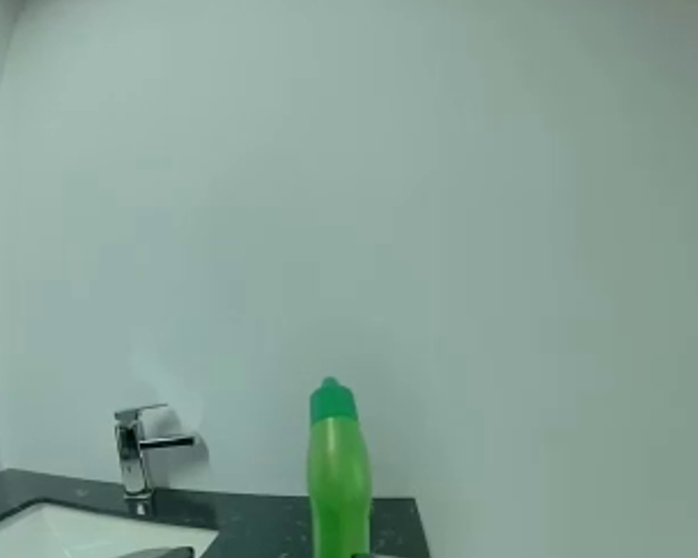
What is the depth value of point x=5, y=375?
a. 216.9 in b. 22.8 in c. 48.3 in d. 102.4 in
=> b.
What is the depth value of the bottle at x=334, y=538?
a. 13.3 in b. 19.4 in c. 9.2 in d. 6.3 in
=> d.
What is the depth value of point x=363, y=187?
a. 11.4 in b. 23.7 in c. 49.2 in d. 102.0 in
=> b.
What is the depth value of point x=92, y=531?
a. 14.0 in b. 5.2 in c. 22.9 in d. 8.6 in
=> a.
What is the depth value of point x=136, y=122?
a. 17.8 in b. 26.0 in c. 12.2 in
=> b.
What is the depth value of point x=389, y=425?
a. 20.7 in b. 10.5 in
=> a.
